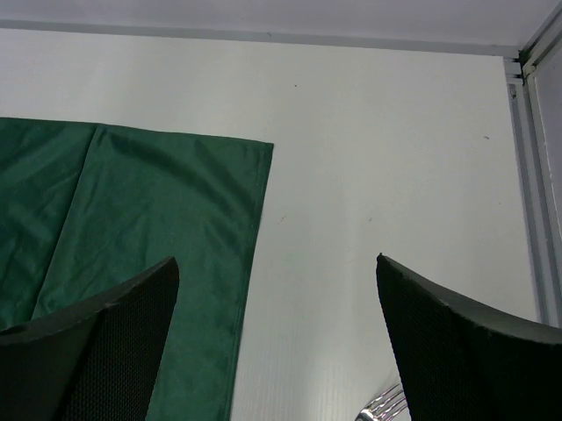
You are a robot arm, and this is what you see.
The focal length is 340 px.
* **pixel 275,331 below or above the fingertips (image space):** below
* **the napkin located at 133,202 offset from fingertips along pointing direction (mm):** 208
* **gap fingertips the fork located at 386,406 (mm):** 284
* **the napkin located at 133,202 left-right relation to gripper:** left
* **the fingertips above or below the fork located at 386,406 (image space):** above
